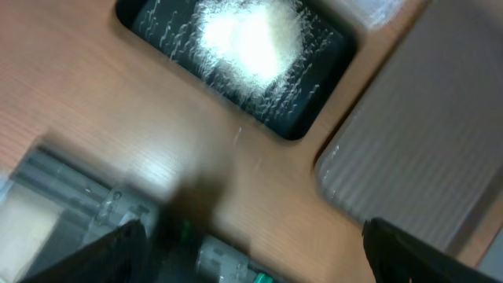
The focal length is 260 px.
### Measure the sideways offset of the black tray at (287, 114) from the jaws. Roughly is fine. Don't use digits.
right: five centimetres

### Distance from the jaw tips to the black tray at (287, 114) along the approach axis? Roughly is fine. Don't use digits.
twenty-seven centimetres

